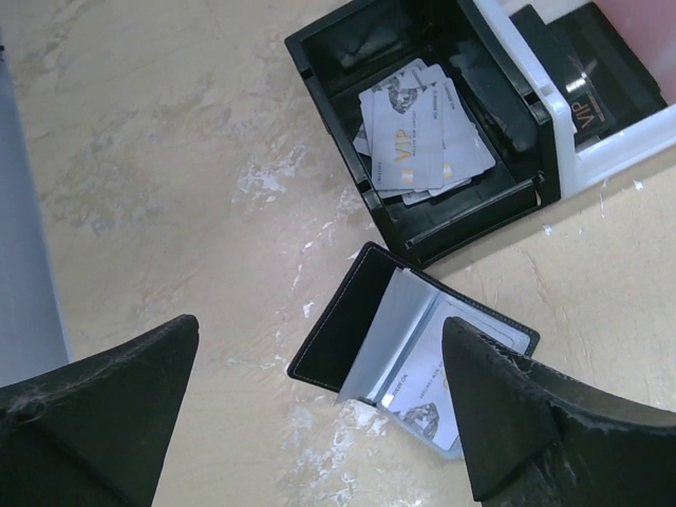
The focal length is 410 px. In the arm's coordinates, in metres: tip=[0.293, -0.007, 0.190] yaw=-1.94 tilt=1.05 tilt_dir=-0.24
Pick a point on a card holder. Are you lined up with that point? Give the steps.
Card holder: pixel (353, 316)
Going straight down, the gripper lands at: (370, 333)
Gap right in the picture: about -0.011 m
Gap up in the picture: about 0.012 m
Picture right, in the arm's axes = (cos(yaw), sin(yaw)) = (cos(-1.94), sin(-1.94)) = (-0.361, -0.933)
Picture up, in the arm's axes = (-sin(yaw), cos(yaw)) = (0.933, -0.361)
Move = gap right * picture right + gap up * picture up = -0.011 * (-0.361, -0.933) + 0.012 * (0.933, -0.361) = (0.015, 0.006) m
Target = tip + move = (0.293, -0.007) + (0.015, 0.006) = (0.308, -0.001) m
Length of the move = sqrt(0.015^2 + 0.006^2) = 0.016 m
Lined up (within 0.02 m)? 0.016 < 0.02, so yes
